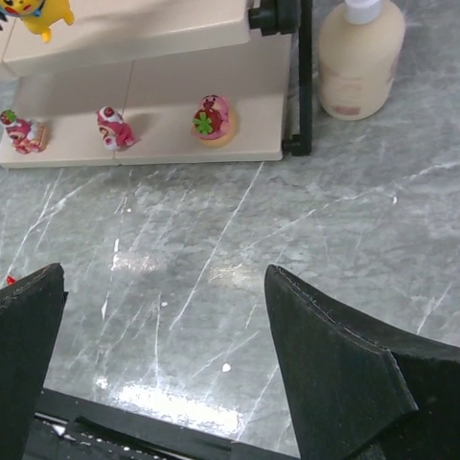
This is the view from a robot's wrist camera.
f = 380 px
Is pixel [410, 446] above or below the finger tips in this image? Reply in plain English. Pixel [410, 446] appears below the finger tips in the image.
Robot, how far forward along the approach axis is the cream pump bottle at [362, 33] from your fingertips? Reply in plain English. The remaining forward travel before the fingers are even with the cream pump bottle at [362, 33] is 27.6 cm.
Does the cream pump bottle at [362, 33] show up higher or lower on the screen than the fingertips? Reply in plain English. In the picture, the cream pump bottle at [362, 33] appears higher than the fingertips.
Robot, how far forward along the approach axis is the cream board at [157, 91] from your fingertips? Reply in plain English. The remaining forward travel before the fingers are even with the cream board at [157, 91] is 41.2 cm.
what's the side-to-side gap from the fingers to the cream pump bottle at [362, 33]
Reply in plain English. The off-center distance of the cream pump bottle at [362, 33] from the gripper centerline is 17.4 cm right.
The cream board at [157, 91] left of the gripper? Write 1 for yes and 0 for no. 1
